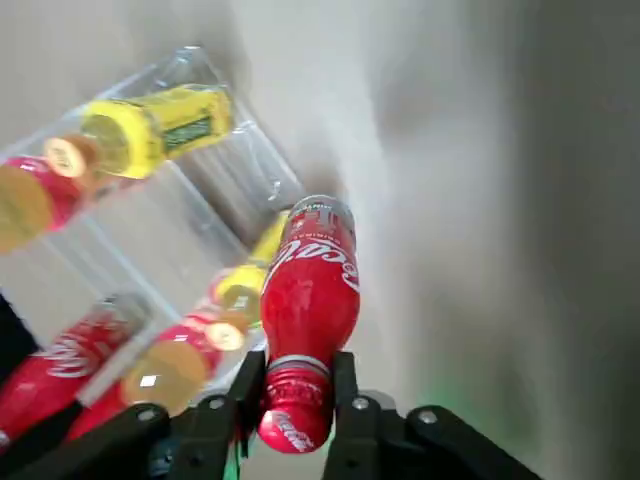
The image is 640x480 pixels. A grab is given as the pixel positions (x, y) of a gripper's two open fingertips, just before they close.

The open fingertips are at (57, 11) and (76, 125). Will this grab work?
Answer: No

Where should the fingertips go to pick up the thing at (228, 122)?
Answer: [[70, 89], [131, 192]]

